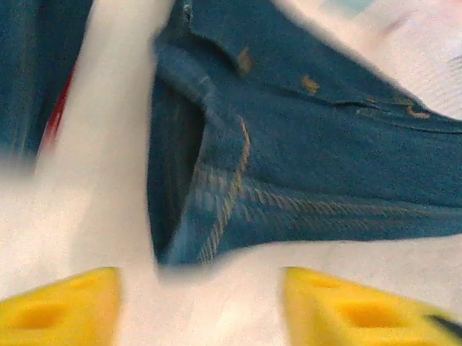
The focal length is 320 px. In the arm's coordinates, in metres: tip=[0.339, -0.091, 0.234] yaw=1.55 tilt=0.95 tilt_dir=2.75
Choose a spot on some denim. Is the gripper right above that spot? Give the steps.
Denim: at (13, 20)
Spot straight below the gripper: (87, 294)
Offset right in the image ≈ -0.089 m
Offset up in the image ≈ 0.184 m
Image right, in the arm's axes = (cos(yaw), sin(yaw)) = (cos(1.55), sin(1.55)) = (0.021, 1.000)
Image up, in the arm's axes = (-sin(yaw), cos(yaw)) = (-1.000, 0.021)
Move = offset right × image right + offset up × image up = -0.089 × (0.021, 1.000) + 0.184 × (-1.000, 0.021) = (-0.186, -0.085) m
Target = tip + move = (0.339, -0.091) + (-0.186, -0.085) = (0.153, -0.176) m
Distance to move = √((-0.186)² + (-0.085)²) = 0.205 m
Lined up (within 0.02 m)? 0.205 ≥ 0.02, so no
